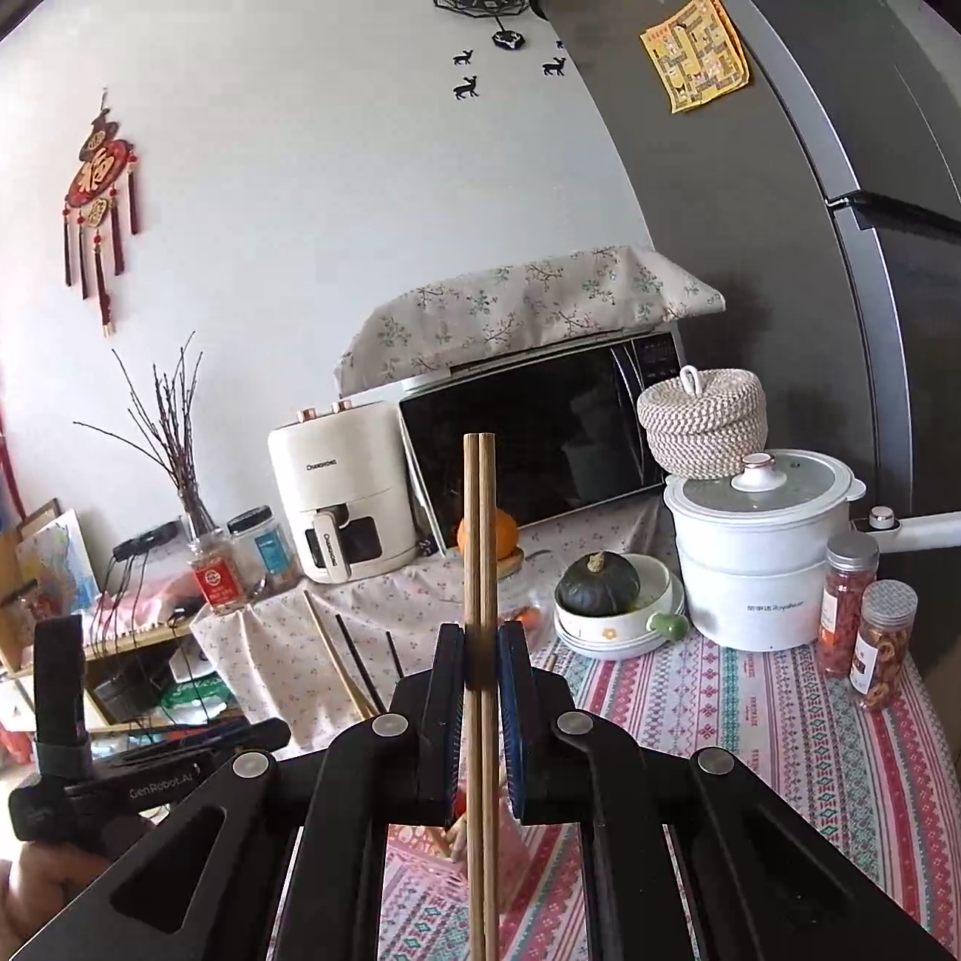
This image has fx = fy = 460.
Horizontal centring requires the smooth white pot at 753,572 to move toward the left.
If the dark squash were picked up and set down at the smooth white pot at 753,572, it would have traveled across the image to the right.
